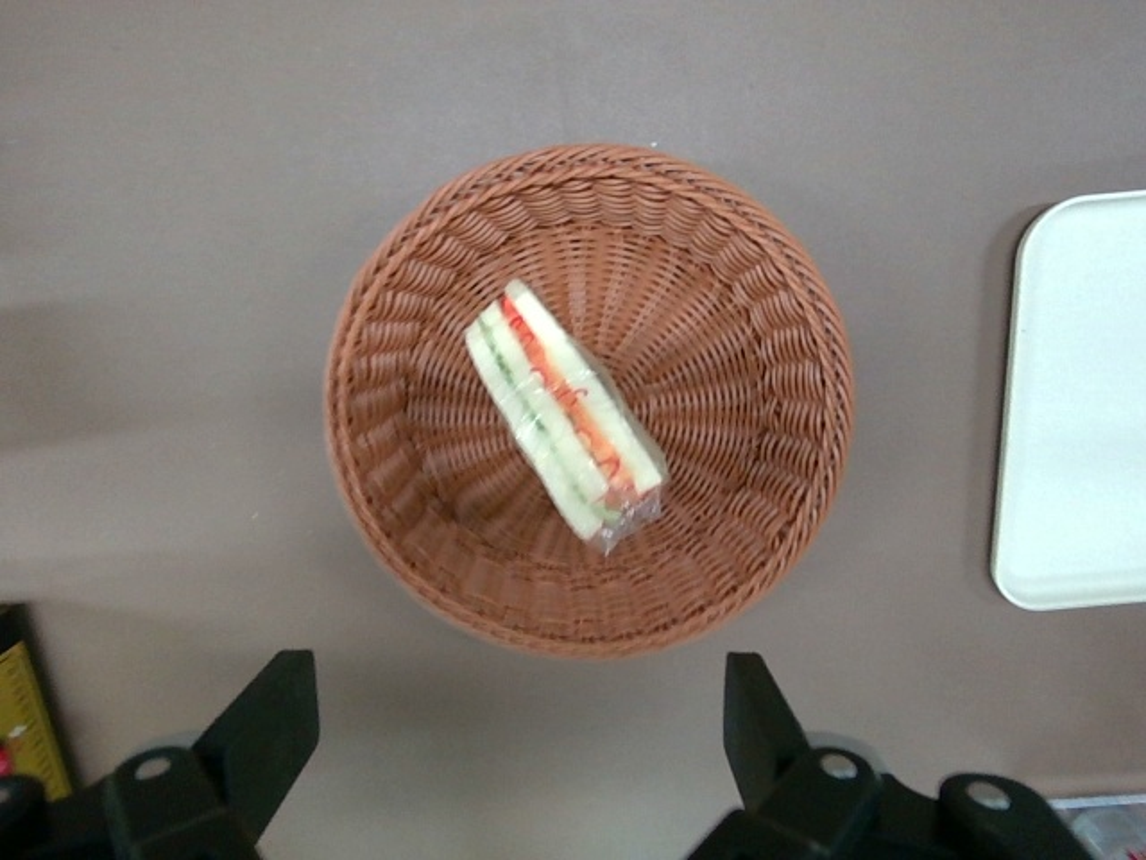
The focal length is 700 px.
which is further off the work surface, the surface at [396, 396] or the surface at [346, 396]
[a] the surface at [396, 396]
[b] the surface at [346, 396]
[b] the surface at [346, 396]
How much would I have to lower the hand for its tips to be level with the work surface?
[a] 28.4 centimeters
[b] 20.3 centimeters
[a] 28.4 centimeters
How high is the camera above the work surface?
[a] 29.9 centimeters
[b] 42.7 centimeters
[b] 42.7 centimeters
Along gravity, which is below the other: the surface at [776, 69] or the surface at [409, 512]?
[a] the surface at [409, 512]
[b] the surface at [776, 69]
[b] the surface at [776, 69]
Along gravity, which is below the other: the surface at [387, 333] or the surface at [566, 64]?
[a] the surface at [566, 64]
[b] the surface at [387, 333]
[a] the surface at [566, 64]
